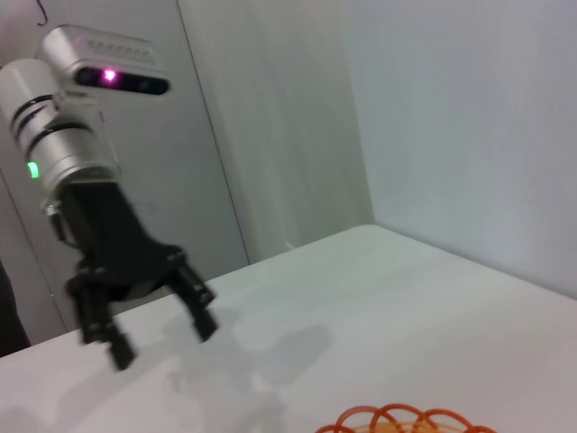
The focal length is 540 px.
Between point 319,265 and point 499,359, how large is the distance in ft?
1.055

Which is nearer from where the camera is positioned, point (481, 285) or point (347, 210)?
point (481, 285)

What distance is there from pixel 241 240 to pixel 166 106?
47.9 centimetres

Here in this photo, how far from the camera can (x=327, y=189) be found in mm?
1142

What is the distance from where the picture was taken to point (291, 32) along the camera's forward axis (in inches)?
41.35

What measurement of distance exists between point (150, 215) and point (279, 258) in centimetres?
90.4

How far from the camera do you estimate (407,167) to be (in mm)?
755

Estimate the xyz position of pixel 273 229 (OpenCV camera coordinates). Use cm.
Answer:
(-5.8, 3.2, 151.2)

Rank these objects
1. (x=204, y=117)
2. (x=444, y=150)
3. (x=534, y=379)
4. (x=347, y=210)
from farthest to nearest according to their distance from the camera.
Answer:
(x=204, y=117)
(x=347, y=210)
(x=444, y=150)
(x=534, y=379)

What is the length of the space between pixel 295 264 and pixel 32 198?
0.996 m

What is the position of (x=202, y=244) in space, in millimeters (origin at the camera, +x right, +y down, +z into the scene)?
(-292, 83, 1732)

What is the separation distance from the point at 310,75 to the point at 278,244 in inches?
23.35

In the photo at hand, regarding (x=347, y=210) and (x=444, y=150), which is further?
(x=347, y=210)

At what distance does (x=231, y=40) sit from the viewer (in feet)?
4.256

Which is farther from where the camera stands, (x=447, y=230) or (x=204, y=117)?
(x=204, y=117)

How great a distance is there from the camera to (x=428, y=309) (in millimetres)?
603

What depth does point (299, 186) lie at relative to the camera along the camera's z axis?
4.107 feet

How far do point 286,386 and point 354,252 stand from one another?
0.315 m

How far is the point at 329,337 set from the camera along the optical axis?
1.927 ft

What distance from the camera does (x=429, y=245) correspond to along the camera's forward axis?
2.525ft

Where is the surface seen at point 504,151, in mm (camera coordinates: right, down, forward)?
(222, -71, 582)

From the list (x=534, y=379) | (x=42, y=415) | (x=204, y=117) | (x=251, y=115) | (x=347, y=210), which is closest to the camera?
(x=534, y=379)

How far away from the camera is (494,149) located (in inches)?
23.41
